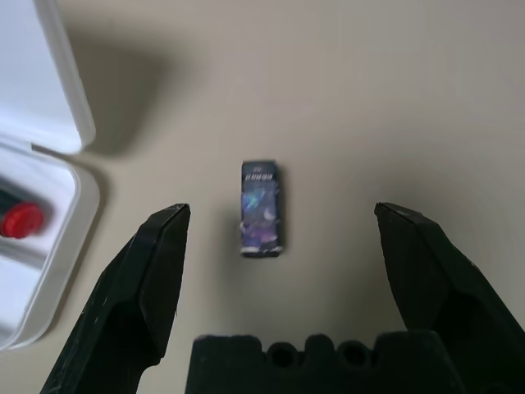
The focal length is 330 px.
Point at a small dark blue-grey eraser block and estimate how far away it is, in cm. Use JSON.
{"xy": [262, 208], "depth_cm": 14.5}
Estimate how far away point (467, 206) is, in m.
0.146
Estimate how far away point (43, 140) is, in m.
0.145
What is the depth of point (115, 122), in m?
0.169
